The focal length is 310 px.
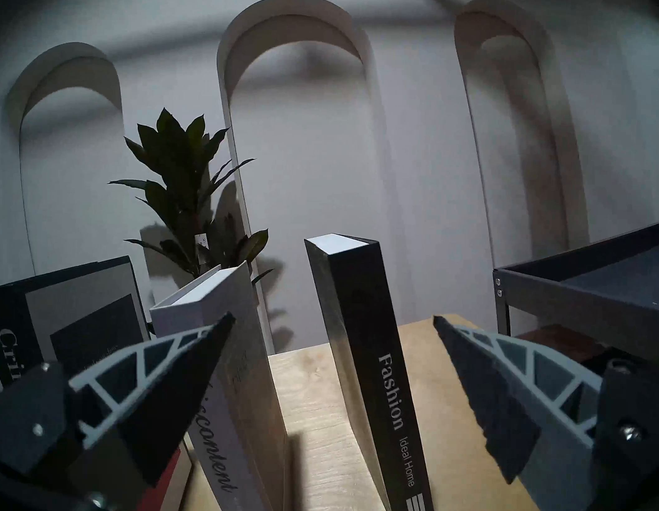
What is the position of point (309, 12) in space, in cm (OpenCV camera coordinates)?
(-12.0, -135.4, 150.9)

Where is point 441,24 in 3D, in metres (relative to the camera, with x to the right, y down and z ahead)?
(0.624, -1.288, 1.477)

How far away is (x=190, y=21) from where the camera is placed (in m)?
1.309

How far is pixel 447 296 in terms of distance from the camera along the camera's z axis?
64.14 inches

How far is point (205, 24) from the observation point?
4.333 feet

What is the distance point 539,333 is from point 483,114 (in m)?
1.492

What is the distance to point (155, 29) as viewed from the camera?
128.8 cm

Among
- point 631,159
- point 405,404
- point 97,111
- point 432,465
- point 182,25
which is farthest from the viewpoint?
point 631,159

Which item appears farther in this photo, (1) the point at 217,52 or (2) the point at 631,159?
(2) the point at 631,159

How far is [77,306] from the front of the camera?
0.206 metres

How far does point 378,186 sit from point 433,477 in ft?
5.116

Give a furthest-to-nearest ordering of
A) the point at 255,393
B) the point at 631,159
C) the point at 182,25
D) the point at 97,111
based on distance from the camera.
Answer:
the point at 631,159 → the point at 97,111 → the point at 182,25 → the point at 255,393

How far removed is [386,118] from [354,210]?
0.519 meters

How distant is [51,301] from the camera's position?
0.178 metres

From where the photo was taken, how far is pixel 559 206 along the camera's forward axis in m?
1.889

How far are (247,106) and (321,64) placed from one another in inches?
18.97

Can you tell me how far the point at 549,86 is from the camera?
1.730 meters

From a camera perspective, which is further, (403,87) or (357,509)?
(403,87)

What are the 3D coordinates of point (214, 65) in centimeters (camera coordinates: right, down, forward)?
(-56.2, -91.2, 135.0)

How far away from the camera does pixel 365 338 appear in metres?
0.195

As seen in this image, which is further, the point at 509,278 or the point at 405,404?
the point at 509,278

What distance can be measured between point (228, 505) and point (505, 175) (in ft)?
7.001

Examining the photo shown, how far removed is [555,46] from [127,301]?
2529mm
